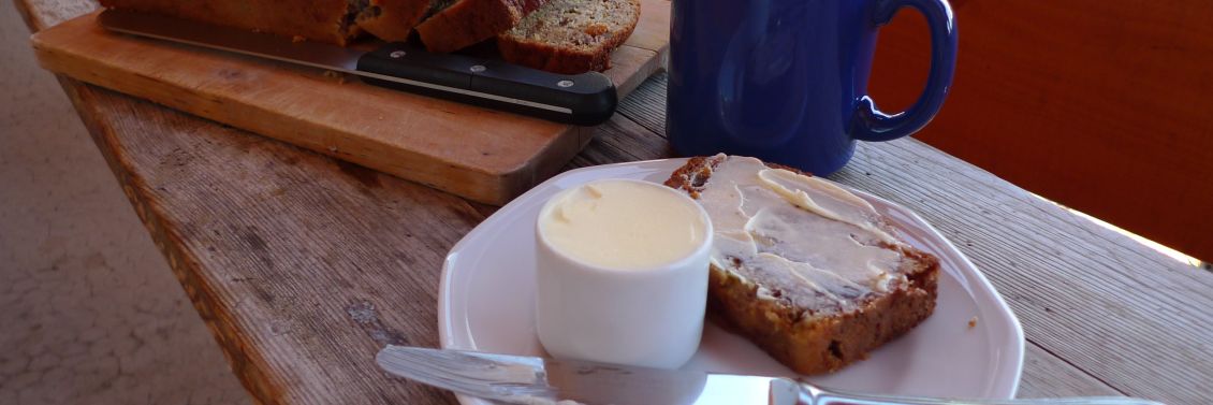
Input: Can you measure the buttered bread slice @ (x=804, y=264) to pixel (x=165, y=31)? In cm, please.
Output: about 40.5cm
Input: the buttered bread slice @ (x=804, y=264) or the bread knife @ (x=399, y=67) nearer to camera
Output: the buttered bread slice
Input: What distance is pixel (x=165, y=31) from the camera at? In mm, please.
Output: about 602mm
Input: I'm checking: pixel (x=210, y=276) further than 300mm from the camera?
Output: yes
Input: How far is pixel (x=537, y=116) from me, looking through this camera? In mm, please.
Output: about 521mm
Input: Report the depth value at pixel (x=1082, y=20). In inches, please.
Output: about 28.9in
